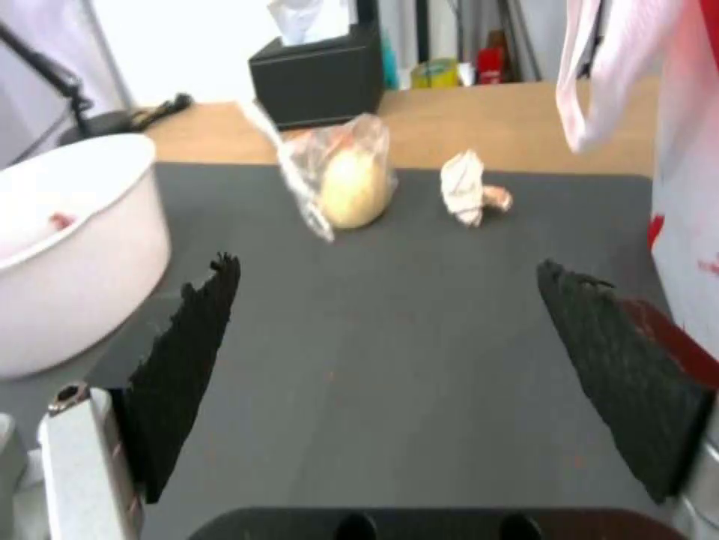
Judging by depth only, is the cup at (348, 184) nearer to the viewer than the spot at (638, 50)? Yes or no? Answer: No.
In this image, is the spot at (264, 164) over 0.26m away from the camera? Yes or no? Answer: Yes.
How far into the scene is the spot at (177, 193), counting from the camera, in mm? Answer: Approximately 530mm.
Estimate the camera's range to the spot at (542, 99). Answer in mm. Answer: Approximately 538mm.
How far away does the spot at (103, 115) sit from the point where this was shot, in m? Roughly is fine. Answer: Approximately 0.85m.
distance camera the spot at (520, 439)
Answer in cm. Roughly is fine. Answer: Approximately 23cm.
